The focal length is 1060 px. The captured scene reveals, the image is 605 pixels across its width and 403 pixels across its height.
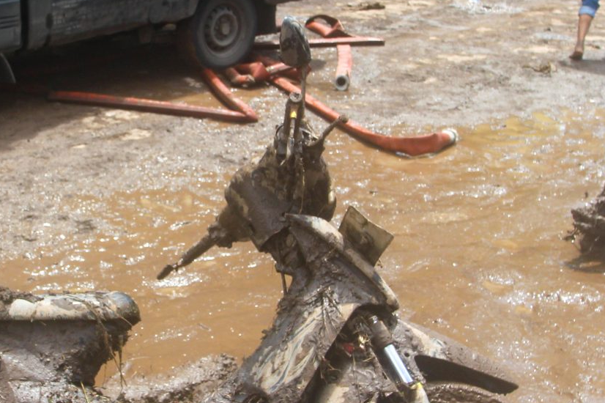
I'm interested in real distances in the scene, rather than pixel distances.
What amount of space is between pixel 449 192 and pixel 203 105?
2276 mm

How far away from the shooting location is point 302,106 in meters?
3.33

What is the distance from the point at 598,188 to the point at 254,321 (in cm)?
293

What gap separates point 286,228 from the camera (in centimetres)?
342

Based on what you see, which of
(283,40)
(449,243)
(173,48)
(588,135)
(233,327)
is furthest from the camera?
(173,48)

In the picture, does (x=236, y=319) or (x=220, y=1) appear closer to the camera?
(x=236, y=319)

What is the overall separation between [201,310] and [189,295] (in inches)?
6.9

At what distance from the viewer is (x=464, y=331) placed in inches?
198

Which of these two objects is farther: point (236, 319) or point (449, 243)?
point (449, 243)

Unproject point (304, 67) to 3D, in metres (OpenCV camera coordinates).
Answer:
(0.00, -0.40, 3.21)

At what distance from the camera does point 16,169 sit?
6.62m

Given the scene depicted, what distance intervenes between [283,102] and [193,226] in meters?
2.59

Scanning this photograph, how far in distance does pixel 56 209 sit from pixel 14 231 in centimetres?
40

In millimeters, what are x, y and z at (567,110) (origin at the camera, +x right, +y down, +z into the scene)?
(2022, -704, 8468)

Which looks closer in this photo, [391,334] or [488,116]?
[391,334]

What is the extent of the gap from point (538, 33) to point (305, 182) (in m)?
7.91

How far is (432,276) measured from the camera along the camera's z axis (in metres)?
5.55

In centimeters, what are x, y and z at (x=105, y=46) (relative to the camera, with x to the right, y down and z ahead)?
(-171, -135, 910)

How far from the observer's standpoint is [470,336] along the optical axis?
4983 millimetres

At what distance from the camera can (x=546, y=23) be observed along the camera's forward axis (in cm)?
1122

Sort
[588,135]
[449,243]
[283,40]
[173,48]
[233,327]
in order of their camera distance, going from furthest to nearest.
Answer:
1. [173,48]
2. [588,135]
3. [449,243]
4. [233,327]
5. [283,40]

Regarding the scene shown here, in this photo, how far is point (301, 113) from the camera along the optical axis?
331cm

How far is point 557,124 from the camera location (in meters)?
8.14
